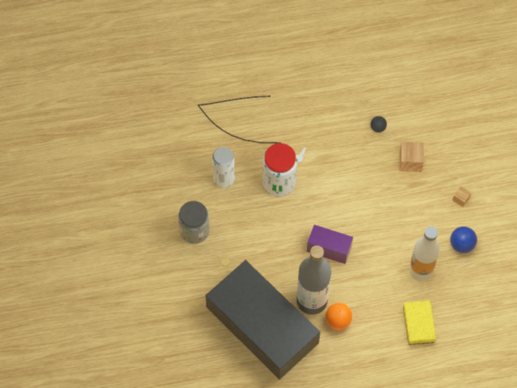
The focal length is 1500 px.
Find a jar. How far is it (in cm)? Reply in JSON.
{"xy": [279, 170], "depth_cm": 363.1}
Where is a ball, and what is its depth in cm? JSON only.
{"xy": [378, 124], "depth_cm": 380.6}
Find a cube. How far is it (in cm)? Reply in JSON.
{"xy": [461, 196], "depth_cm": 373.0}
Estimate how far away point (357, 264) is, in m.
3.686
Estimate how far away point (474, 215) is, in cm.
374.3
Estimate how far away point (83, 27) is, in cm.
397.0
